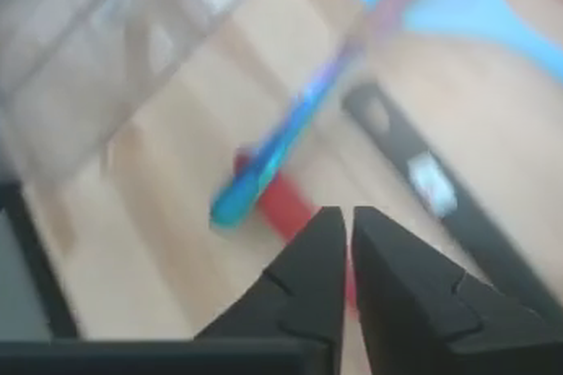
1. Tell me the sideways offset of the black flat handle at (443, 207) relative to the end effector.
right: 5.2 cm
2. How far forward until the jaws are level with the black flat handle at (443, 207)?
12.5 cm
